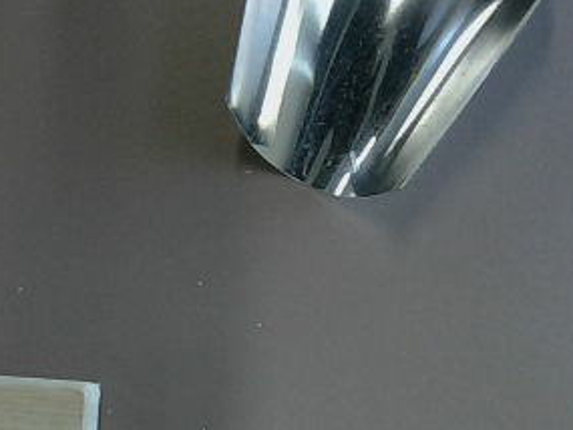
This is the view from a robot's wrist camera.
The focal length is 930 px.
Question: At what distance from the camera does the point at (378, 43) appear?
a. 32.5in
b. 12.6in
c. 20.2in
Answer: b. 12.6in

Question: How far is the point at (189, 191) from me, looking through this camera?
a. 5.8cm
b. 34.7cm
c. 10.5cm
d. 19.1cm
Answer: b. 34.7cm

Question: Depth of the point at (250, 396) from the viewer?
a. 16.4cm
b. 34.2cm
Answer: b. 34.2cm

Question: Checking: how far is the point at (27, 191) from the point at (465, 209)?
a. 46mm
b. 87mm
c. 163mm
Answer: c. 163mm

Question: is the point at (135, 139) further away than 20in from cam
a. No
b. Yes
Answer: a. No

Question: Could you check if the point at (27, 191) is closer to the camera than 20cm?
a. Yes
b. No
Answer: b. No

